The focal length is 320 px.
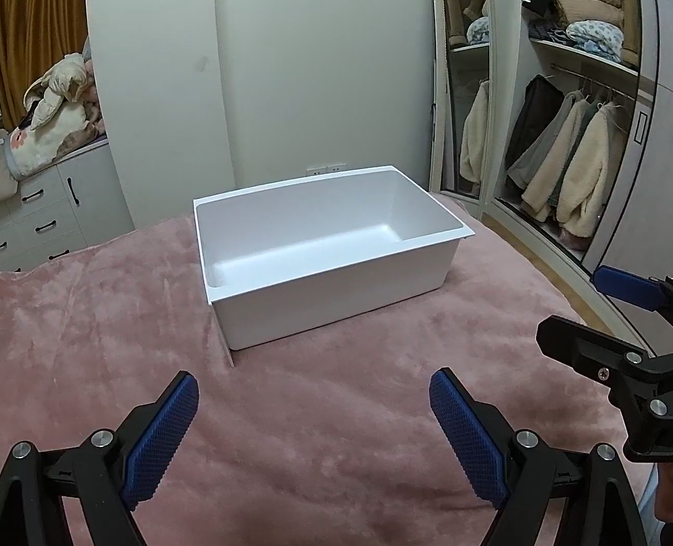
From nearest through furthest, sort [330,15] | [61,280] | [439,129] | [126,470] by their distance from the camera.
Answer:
[126,470] < [61,280] < [330,15] < [439,129]

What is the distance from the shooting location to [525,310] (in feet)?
1.15

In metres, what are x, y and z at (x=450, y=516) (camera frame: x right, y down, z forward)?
(0.103, 0.204, 0.199)

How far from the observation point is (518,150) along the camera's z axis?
1450 mm

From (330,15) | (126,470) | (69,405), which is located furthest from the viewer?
(330,15)

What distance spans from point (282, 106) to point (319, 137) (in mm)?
197

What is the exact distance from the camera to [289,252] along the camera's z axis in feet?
1.48

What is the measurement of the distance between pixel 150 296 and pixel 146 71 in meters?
0.73

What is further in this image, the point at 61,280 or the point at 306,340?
the point at 61,280

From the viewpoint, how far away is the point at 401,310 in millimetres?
372

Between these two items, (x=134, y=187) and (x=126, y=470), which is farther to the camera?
(x=134, y=187)

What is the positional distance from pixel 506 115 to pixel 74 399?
191.0 centimetres

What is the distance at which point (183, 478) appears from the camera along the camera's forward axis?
21.2cm

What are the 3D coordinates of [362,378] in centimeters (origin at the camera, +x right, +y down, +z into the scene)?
(2.7, 10.3, 29.8)

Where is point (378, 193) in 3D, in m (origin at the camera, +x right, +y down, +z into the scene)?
(0.063, -0.118, 0.462)

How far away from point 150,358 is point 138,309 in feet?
0.28

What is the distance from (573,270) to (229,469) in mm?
1647

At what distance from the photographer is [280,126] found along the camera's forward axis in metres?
1.07

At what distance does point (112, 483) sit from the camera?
0.158ft

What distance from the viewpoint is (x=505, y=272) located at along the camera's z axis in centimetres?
40.4

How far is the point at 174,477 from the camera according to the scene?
8.29 inches

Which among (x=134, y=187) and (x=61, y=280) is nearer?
(x=61, y=280)

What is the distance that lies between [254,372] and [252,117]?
0.98m
